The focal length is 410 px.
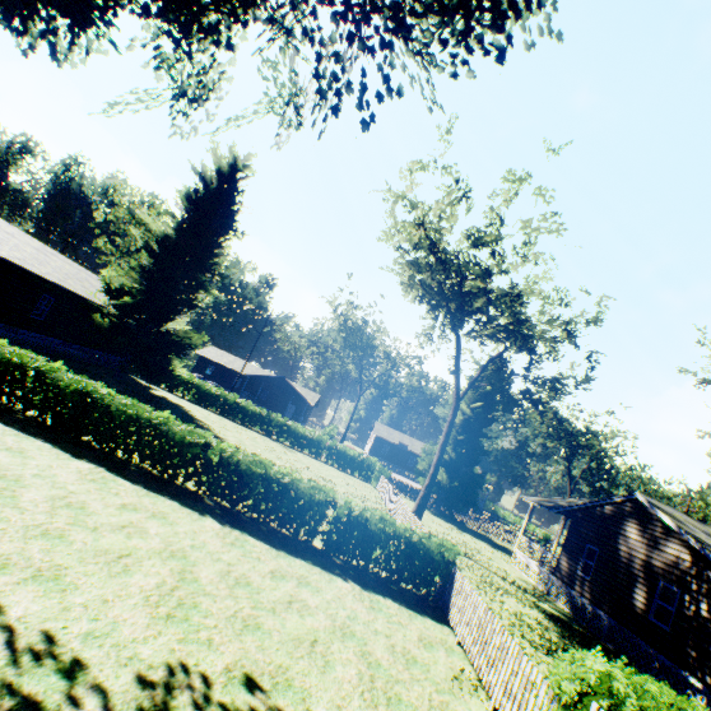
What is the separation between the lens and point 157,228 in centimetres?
3105

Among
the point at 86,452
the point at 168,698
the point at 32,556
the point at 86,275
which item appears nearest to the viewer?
the point at 168,698

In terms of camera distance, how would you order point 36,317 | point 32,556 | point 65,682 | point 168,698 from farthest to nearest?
1. point 36,317
2. point 32,556
3. point 168,698
4. point 65,682

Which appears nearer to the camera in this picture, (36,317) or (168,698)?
(168,698)

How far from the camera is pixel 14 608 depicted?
5.46m

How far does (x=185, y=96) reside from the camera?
486 inches

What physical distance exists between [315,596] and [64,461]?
7598 millimetres

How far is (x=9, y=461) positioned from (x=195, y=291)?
2498cm

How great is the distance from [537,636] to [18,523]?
1587 cm

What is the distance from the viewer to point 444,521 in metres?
33.6

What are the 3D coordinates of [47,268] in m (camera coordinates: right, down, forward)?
(-18.94, -5.31, 25.74)

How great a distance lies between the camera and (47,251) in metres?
29.5

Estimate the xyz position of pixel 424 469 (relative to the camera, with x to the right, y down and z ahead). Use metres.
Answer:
(6.81, 11.21, 39.34)

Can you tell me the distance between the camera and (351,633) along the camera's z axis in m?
8.63

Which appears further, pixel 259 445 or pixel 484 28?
pixel 259 445

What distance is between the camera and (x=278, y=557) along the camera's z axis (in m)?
11.0

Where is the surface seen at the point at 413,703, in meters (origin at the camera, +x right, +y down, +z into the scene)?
(1.05, 6.28, 7.14)

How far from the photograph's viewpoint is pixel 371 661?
25.9 ft

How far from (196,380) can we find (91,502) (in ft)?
100

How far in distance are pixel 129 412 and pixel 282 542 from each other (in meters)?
6.34

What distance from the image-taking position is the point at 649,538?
17.6 m

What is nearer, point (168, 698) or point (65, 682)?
point (65, 682)

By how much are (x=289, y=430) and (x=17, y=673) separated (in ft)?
110
